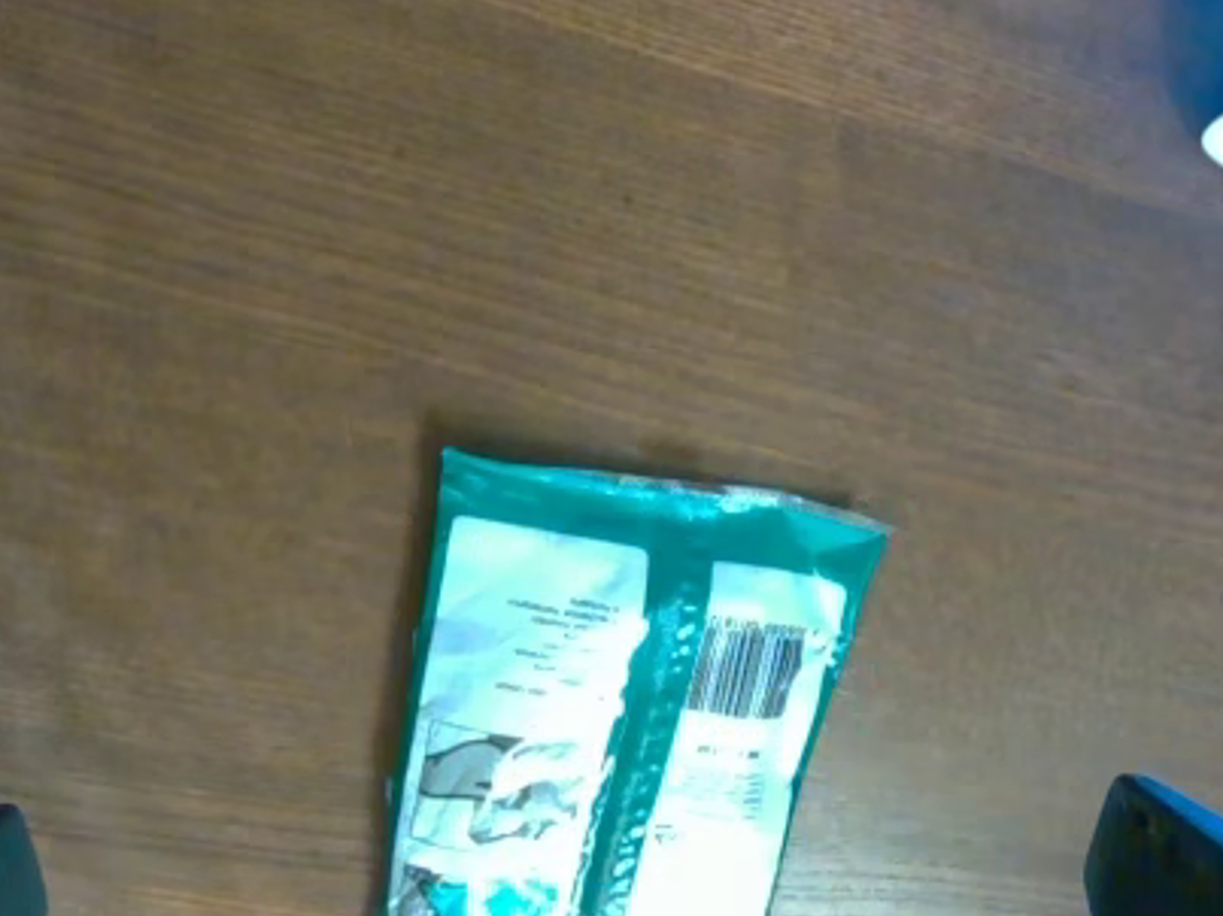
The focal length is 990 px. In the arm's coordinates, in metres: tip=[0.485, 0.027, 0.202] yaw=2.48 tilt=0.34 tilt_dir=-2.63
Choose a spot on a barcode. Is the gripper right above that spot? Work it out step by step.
Barcode: pixel (754, 653)
Spot straight below the gripper: (451, 528)
Error right in the image ≈ 0.093 m
Error up in the image ≈ -0.040 m
Image right, in the arm's axes = (cos(yaw), sin(yaw)) = (cos(2.48), sin(2.48)) = (-0.789, 0.614)
Image up, in the arm's axes = (-sin(yaw), cos(yaw)) = (-0.614, -0.789)
Move = error right × image right + error up × image up = 0.093 × (-0.789, 0.614) + (-0.040) × (-0.614, -0.789) = (-0.049, 0.089) m
New position = tip + move = (0.485, 0.027) + (-0.049, 0.089) = (0.436, 0.116) m
Distance to move = √((-0.049)² + 0.089²) = 0.102 m
Lined up (within 0.02 m)? 0.102 ≥ 0.02, so no
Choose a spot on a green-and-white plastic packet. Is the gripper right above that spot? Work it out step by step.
Green-and-white plastic packet: pixel (644, 602)
Spot straight below the gripper: (451, 528)
Error right in the image ≈ 0.057 m
Error up in the image ≈ -0.023 m
Image right, in the arm's axes = (cos(yaw), sin(yaw)) = (cos(2.48), sin(2.48)) = (-0.789, 0.614)
Image up, in the arm's axes = (-sin(yaw), cos(yaw)) = (-0.614, -0.789)
Move = error right × image right + error up × image up = 0.057 × (-0.789, 0.614) + (-0.023) × (-0.614, -0.789) = (-0.031, 0.053) m
New position = tip + move = (0.485, 0.027) + (-0.031, 0.053) = (0.454, 0.080) m
Distance to move = √((-0.031)² + 0.053²) = 0.061 m
Lined up (within 0.02 m)? 0.061 ≥ 0.02, so no
